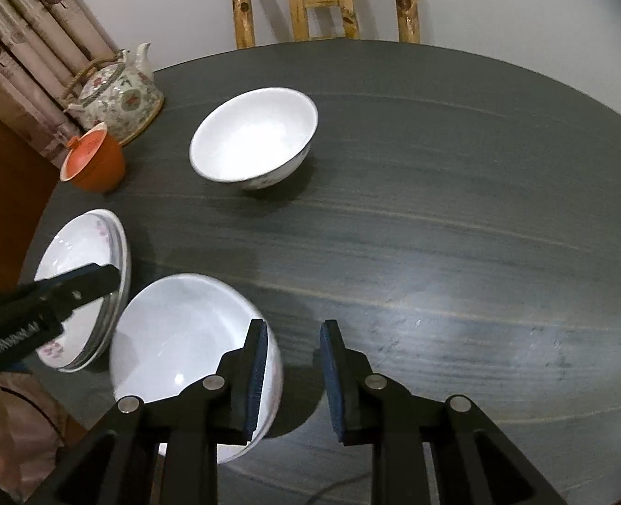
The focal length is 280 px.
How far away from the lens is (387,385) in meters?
0.07

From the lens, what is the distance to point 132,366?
14.6 cm

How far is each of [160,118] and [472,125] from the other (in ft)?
1.40

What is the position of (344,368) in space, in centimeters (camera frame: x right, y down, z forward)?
(1.1, 3.7, 8.5)

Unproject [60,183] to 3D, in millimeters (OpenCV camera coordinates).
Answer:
(-471, -133, 370)

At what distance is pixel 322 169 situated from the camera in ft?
0.85

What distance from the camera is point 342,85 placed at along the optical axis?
30.6 cm

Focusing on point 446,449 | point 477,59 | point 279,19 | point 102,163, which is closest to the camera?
point 446,449

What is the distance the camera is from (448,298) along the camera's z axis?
0.20 metres

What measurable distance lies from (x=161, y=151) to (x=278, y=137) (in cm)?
17.8

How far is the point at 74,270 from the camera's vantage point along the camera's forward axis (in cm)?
12.7

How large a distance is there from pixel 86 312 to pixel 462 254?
0.37 m

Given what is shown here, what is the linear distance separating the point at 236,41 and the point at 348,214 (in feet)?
1.63

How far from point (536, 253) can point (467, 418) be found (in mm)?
214

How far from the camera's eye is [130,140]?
1.142 ft

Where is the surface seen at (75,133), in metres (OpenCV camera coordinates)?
(-0.722, -0.378, 0.597)

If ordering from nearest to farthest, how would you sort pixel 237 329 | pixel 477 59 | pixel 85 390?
pixel 237 329
pixel 85 390
pixel 477 59

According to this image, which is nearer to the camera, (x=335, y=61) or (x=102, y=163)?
(x=102, y=163)

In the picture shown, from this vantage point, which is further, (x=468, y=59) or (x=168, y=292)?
(x=468, y=59)

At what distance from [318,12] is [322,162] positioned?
1.648 feet

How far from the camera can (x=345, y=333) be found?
20.3 cm

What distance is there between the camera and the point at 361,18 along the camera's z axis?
463mm
